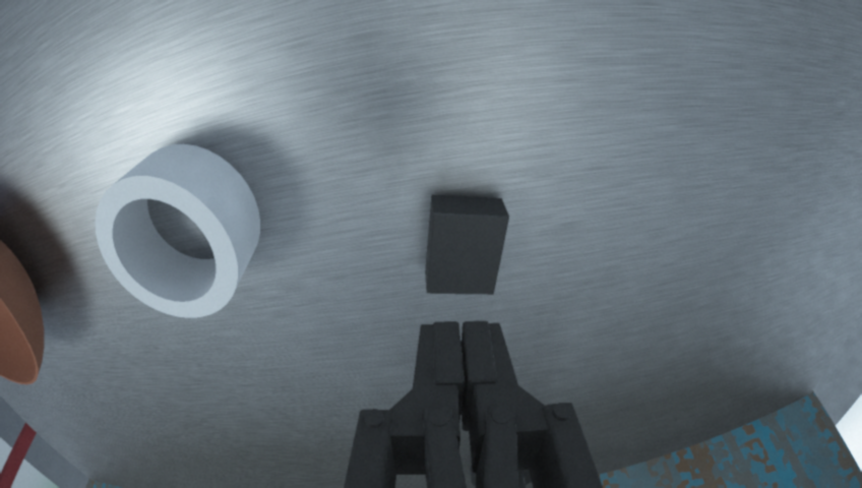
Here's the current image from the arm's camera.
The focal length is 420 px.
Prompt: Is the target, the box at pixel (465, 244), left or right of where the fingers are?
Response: From what I can see, right.

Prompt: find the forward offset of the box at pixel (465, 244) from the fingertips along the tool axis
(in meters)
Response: Roughly 0.121 m.

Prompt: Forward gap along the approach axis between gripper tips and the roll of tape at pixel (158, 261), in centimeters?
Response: About 11.7 cm, forward only.

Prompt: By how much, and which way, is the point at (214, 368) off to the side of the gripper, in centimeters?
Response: My estimate is 21.0 cm left.

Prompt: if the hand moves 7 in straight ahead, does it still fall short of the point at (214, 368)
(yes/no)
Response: No

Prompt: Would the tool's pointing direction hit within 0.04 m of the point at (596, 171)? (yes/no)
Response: No

